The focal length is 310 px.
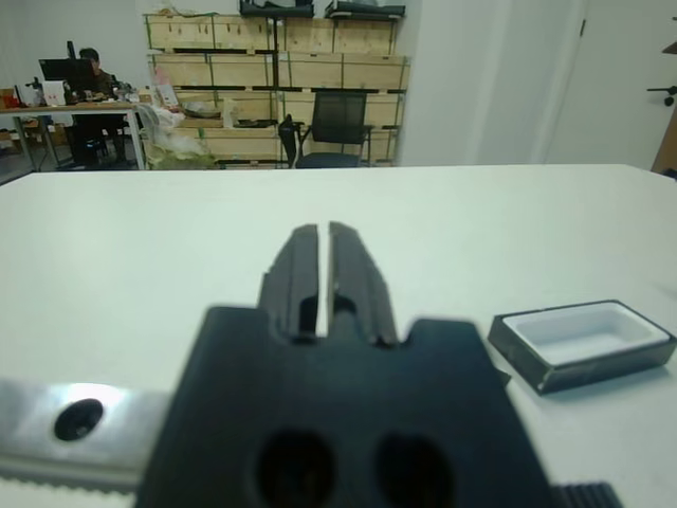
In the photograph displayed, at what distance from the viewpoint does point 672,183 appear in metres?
0.627

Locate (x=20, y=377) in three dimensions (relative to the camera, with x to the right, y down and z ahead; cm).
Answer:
(-18.3, 7.4, 18.6)

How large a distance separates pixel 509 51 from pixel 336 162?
59.38 inches

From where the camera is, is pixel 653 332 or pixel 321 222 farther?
pixel 321 222

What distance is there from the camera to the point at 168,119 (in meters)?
2.232

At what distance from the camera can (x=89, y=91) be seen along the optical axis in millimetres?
2716

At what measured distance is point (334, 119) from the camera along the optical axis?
92.73 inches

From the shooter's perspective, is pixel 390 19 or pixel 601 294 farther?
pixel 390 19

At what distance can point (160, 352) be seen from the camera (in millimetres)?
206

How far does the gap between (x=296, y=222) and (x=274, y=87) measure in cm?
256.1

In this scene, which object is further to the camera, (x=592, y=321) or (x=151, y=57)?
(x=151, y=57)

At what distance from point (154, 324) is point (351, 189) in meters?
0.401

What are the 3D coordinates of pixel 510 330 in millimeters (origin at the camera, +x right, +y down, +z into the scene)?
(121, 48, 198)

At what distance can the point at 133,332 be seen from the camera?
0.223 meters

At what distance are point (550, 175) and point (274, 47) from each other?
246.8 cm

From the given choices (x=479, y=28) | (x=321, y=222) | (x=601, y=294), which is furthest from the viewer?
(x=479, y=28)

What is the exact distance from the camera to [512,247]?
35.1cm

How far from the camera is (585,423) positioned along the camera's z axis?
0.163 metres

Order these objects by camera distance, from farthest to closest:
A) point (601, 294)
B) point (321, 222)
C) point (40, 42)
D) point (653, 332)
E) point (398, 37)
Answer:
point (40, 42) → point (398, 37) → point (321, 222) → point (601, 294) → point (653, 332)

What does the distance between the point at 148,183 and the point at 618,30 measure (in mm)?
2845

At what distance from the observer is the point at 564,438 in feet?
0.512

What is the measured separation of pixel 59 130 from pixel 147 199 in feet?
12.169

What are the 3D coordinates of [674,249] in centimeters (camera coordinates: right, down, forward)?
(41.4, -0.7, 34.9)
